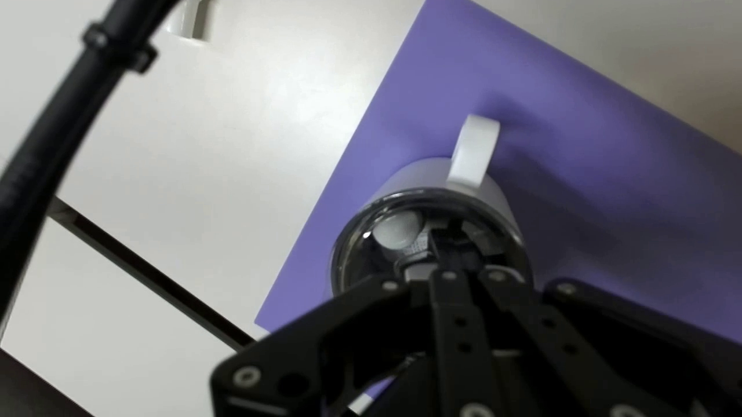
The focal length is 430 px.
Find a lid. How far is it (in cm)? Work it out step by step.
Location: (399, 231)
Opposite edges: (335, 243), (519, 234)
Apparent size = √((519 − 335)² + (243 − 234)²) = 184 px
Real size ≈ 7.5 cm
Distance = focal length × real size / apparent size = 430 × 7.5 / 184 = 17.5 cm
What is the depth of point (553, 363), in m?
0.085
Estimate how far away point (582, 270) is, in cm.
25.7
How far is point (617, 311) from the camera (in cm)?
11.0
